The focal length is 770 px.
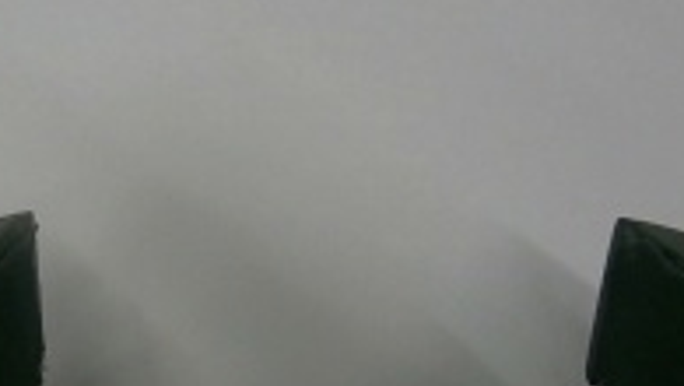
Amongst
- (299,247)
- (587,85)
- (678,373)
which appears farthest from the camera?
(587,85)

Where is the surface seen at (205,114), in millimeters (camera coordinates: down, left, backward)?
(-16, 28, -153)

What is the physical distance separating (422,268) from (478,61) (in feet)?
0.17

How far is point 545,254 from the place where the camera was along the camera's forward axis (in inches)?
6.01

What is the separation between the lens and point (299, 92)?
16.0cm

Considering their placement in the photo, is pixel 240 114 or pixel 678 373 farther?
pixel 240 114

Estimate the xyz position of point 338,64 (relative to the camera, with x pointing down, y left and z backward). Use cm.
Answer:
(-2.7, 0.1, -16.5)

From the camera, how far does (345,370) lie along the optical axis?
13.5cm

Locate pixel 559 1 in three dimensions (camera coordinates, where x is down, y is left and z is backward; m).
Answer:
(-0.044, -0.049, -0.186)

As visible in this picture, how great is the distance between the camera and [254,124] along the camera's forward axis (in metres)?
0.15

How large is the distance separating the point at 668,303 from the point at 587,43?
0.10 meters

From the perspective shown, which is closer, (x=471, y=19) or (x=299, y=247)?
(x=299, y=247)

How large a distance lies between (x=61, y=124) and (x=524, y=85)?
0.321 ft

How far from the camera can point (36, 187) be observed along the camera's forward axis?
0.453 ft

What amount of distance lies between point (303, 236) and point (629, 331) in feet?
0.21

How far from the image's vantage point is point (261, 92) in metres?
0.16

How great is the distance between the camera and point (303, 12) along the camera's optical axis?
170mm

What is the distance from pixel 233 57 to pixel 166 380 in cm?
6.9

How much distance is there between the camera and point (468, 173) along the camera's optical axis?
0.16 metres

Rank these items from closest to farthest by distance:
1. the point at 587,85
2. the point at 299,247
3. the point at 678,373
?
the point at 678,373
the point at 299,247
the point at 587,85

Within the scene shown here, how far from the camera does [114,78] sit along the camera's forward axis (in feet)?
0.50
